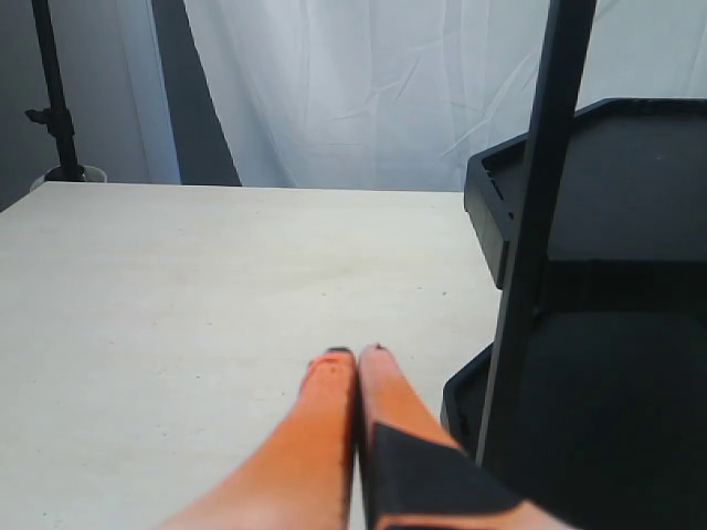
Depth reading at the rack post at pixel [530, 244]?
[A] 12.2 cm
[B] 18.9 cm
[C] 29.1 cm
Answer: [B] 18.9 cm
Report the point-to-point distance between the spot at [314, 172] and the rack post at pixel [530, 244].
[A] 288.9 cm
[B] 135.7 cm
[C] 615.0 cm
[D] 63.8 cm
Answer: [D] 63.8 cm
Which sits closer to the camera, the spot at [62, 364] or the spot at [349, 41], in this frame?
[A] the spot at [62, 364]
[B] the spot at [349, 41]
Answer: [A] the spot at [62, 364]
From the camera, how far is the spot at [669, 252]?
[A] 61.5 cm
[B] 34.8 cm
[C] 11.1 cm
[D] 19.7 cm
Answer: [D] 19.7 cm
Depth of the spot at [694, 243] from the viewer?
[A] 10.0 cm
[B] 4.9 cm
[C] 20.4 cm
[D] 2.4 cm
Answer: [C] 20.4 cm
